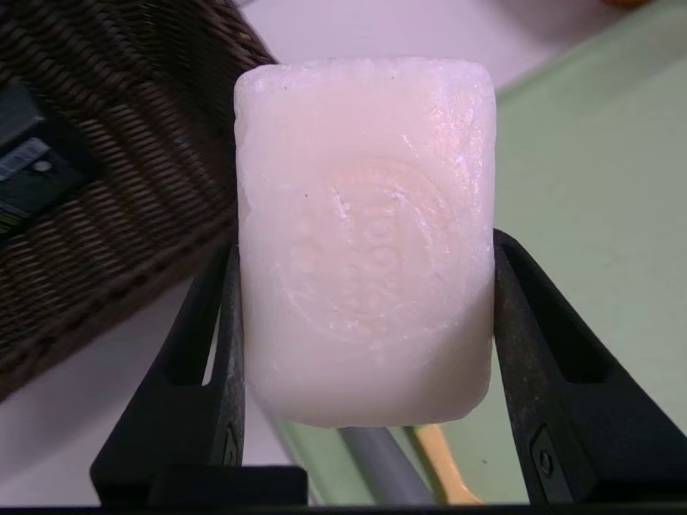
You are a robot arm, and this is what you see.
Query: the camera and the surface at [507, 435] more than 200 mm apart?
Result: Yes
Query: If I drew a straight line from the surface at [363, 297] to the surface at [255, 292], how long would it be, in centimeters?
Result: Somewhere around 2.4 cm.
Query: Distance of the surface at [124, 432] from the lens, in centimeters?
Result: The depth is 6.6 cm.
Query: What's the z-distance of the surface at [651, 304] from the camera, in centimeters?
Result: 27.2 cm, roughly.
